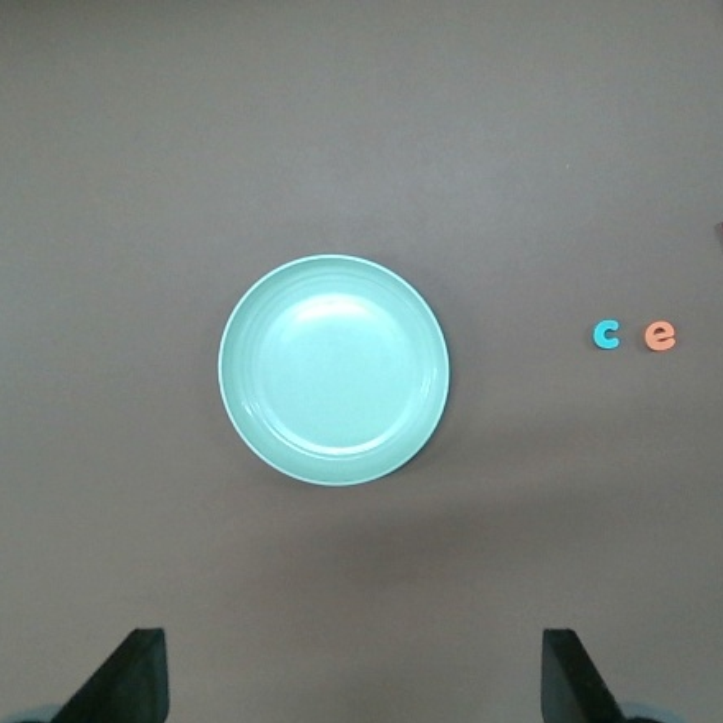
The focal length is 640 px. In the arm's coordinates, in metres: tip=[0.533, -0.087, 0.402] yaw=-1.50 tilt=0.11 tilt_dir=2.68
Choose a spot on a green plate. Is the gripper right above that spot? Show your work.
Green plate: pixel (332, 370)
Where the gripper would land: (409, 389)
Offset right in the picture ≈ -0.068 m
Offset up in the picture ≈ 0.017 m
Picture right, in the arm's axes = (cos(yaw), sin(yaw)) = (cos(-1.50), sin(-1.50)) = (0.071, -0.997)
Picture up, in the arm's axes = (-sin(yaw), cos(yaw)) = (0.997, 0.071)
Move = offset right × picture right + offset up × picture up = -0.068 × (0.071, -0.997) + 0.017 × (0.997, 0.071) = (0.012, 0.069) m
Target = tip + move = (0.533, -0.087) + (0.012, 0.069) = (0.545, -0.018) m
Distance to move = √(0.012² + 0.069²) = 0.070 m
Lined up (within 0.02 m)? 0.070 ≥ 0.02, so no
